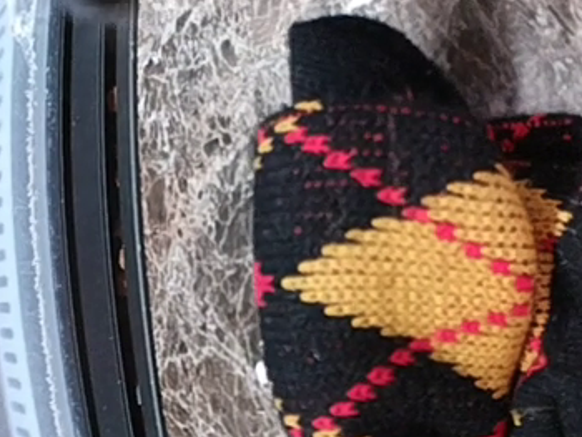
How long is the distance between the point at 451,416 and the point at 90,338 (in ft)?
0.459

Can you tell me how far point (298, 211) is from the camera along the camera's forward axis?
0.236 ft

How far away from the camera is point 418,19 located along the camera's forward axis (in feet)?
0.327

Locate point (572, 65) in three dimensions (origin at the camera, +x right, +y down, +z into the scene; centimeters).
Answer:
(4.4, -2.6, 8.1)

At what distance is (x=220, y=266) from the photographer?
0.442ft

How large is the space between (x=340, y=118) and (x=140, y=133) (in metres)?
0.099

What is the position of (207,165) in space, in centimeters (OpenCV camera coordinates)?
(-2.0, -1.3, 13.8)

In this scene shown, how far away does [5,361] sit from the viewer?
0.741ft

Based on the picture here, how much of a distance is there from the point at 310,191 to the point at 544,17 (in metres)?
0.051

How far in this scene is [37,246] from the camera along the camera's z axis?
0.644 feet

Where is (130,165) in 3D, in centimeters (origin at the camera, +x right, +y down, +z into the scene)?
(-4.6, -1.6, 16.0)

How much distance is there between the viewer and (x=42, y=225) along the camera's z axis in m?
0.195

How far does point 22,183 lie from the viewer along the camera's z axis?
206 millimetres

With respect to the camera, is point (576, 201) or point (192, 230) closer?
point (576, 201)

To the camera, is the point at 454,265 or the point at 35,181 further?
the point at 35,181

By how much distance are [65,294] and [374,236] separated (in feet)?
0.495

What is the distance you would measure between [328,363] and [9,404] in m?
0.217

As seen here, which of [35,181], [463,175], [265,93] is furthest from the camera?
[35,181]

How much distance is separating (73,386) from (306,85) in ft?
0.510

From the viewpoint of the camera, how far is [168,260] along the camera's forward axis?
0.148 metres

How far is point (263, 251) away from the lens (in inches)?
2.97

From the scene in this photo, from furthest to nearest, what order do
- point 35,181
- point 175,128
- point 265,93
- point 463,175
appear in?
point 35,181
point 175,128
point 265,93
point 463,175

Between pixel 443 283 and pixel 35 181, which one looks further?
pixel 35 181
